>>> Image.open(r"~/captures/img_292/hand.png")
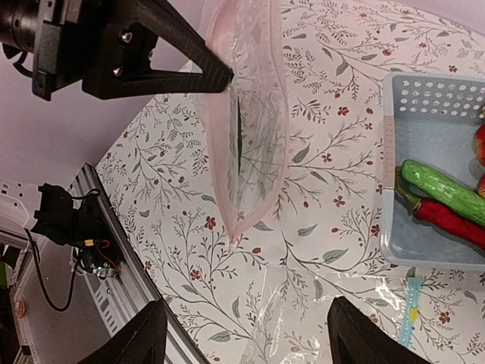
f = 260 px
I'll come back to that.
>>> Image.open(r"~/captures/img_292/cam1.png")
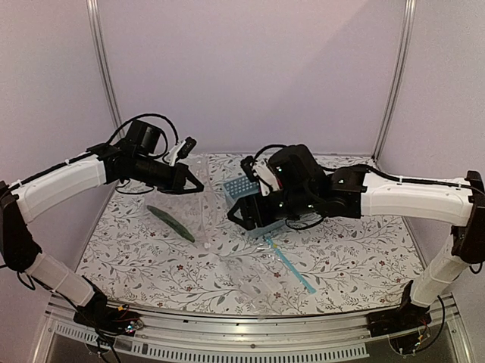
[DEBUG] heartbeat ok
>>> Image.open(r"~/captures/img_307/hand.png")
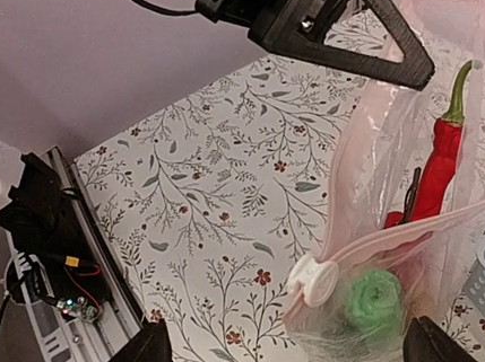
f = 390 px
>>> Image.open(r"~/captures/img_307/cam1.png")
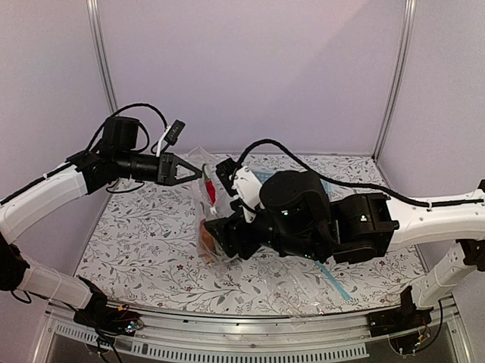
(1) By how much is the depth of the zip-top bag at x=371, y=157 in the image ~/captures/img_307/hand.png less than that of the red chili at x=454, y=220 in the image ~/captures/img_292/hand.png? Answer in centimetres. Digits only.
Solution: 3.4
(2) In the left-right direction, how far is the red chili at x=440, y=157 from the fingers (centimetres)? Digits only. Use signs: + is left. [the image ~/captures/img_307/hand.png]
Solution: -10.5
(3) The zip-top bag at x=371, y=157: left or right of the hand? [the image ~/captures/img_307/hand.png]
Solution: right
